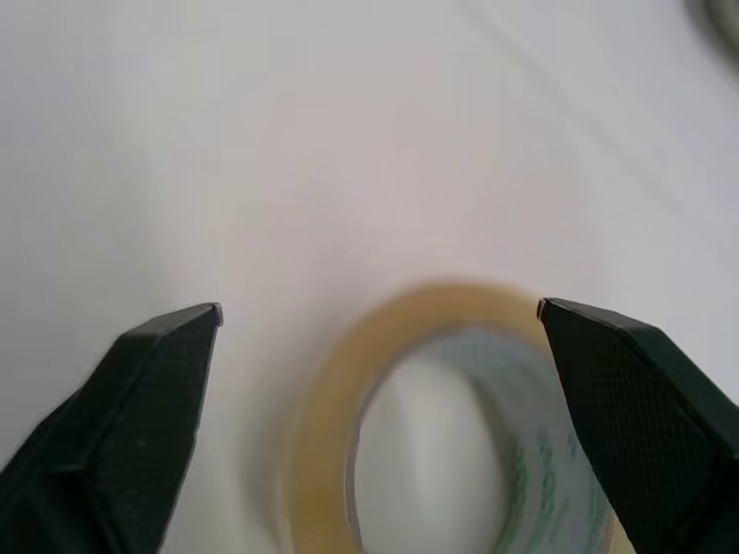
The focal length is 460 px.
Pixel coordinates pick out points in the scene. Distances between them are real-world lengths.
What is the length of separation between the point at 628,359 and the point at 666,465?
0.016m

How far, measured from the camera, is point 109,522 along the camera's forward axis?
57 mm

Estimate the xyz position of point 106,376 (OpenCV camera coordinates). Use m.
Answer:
(-0.036, 0.014, 0.064)

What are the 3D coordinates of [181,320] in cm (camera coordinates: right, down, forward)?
(-3.3, 0.8, 8.3)

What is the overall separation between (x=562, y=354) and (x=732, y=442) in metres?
0.038

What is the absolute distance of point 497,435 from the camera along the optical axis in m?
0.151

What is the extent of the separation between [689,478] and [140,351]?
0.257 ft

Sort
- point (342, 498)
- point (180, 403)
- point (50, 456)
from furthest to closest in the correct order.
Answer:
point (342, 498) → point (180, 403) → point (50, 456)

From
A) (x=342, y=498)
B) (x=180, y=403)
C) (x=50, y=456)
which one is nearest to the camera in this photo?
(x=50, y=456)

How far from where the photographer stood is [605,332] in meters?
0.077

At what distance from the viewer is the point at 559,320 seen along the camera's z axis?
94 mm

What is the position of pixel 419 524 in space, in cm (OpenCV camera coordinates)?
(1.7, 7.5, 13.7)

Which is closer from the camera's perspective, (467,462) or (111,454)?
(111,454)

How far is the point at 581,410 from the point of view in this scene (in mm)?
84

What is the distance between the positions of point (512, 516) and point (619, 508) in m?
0.084

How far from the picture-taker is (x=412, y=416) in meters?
0.146

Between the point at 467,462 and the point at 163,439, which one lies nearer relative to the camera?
the point at 163,439

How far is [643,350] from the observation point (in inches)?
2.69

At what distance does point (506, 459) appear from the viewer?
15.0 centimetres

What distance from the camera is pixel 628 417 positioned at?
0.070 m

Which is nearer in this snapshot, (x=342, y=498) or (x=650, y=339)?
(x=650, y=339)

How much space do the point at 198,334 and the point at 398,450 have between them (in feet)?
0.263
